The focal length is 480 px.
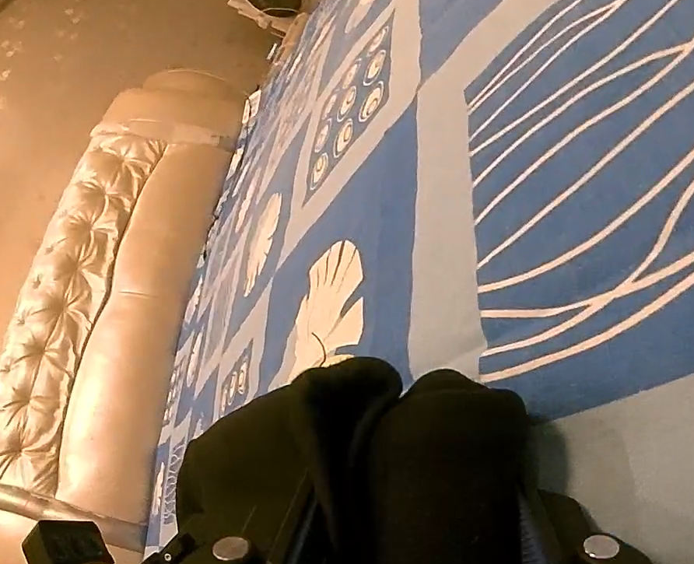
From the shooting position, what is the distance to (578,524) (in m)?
0.073

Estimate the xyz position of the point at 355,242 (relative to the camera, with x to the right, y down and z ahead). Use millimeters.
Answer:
(5, -23, 271)

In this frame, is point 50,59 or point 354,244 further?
point 50,59

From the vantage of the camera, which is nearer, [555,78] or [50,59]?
[555,78]

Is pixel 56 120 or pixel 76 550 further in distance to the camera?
pixel 56 120

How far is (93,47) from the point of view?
2006 mm

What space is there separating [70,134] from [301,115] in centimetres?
167.0

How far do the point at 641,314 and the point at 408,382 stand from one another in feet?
0.308

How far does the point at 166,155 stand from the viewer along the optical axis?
5.109ft

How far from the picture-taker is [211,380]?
2.152 ft

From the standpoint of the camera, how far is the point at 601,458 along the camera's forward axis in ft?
0.286

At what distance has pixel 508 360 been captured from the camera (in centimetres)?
12.6

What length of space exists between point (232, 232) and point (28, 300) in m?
0.832

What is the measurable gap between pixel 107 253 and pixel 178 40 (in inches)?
57.59

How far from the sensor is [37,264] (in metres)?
1.335

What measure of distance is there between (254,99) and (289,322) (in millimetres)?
1488

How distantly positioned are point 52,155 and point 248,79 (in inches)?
39.53

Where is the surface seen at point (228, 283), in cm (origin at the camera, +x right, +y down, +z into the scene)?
(-19.6, 0.0, 77.5)

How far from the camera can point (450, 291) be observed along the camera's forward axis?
0.540 ft

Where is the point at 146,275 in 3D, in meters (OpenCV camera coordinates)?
(-0.594, -0.030, 1.330)

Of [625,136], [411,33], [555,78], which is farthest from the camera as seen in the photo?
[411,33]

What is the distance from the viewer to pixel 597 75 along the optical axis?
4.93 inches

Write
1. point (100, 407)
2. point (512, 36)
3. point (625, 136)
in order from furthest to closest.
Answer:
point (100, 407) → point (512, 36) → point (625, 136)
